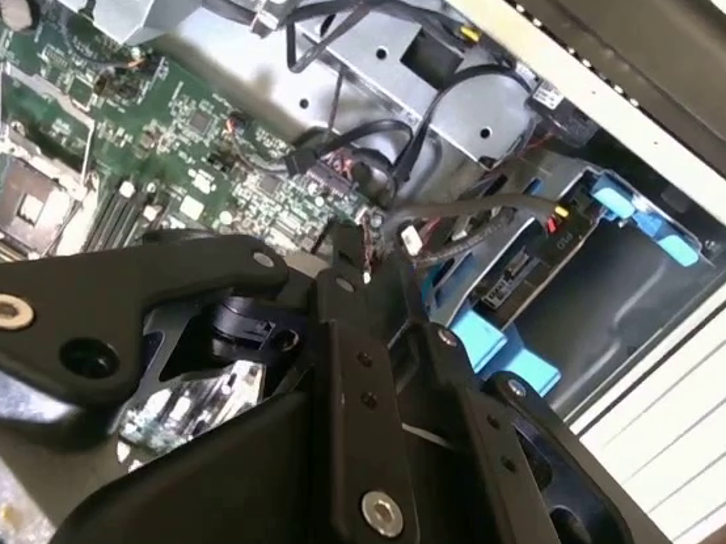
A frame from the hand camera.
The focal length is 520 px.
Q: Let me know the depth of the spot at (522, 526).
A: The spot at (522, 526) sits about 69 mm away.
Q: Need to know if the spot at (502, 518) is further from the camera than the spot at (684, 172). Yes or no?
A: no
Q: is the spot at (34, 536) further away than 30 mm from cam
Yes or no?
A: yes
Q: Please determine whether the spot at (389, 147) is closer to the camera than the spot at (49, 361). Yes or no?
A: no
